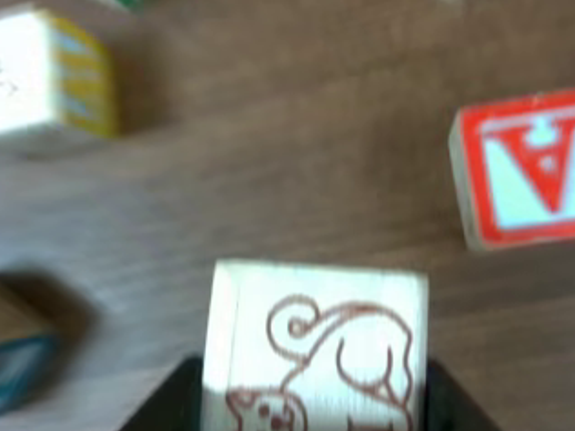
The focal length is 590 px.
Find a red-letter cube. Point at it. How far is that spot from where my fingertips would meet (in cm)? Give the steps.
Where the fingertips would meet: pixel (311, 385), depth ≈ 9.5 cm
Red-letter cube: pixel (539, 160), depth ≈ 12.1 cm
Forward = object depth − fingertip depth = 12.1 − 9.5 = 2.6 cm
Right of the fingertips ≈ 4.7 cm
Down from the fingertips ≈ -3.6 cm
Distance = √(forward² + right² + down²) = √(2.6² + 4.7² + (-3.6)²) = 6.5 cm
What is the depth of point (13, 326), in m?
0.152
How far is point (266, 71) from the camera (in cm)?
16.7
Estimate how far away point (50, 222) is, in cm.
17.1
